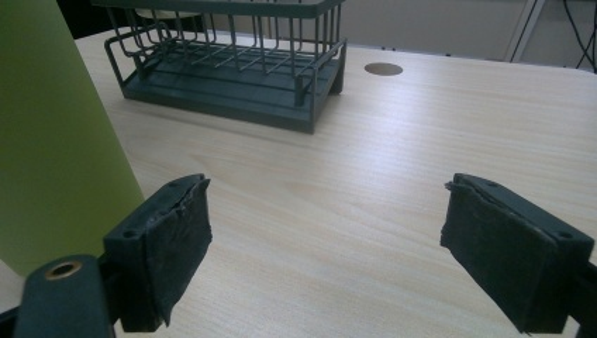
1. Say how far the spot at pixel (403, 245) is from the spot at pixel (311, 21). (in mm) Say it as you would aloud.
One thousand six hundred twenty-five millimetres
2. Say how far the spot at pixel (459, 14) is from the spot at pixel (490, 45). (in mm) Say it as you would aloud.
One hundred ninety-seven millimetres
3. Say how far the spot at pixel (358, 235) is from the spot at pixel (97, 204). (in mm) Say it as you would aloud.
One hundred forty-one millimetres
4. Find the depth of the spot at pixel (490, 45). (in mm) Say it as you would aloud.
One thousand three hundred thirty-nine millimetres
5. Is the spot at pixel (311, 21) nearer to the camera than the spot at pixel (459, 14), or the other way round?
The spot at pixel (459, 14)
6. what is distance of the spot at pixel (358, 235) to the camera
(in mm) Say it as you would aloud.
One hundred eighty-four millimetres
